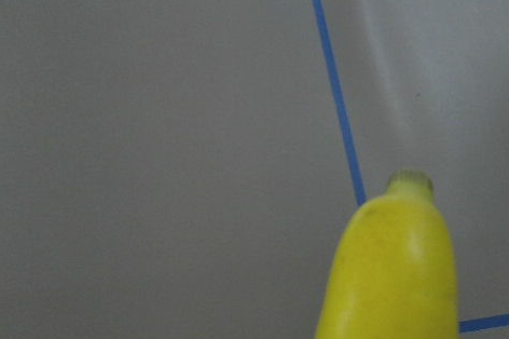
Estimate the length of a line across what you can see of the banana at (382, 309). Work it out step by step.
Real span ~ 3.3 cm
Edges: (323, 306), (457, 314)
Span in the image = sqrt((457 - 323)**2 + (314 - 306)**2) = 134 px
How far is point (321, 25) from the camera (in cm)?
55.9
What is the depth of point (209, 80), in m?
0.521
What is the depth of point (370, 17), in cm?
57.2
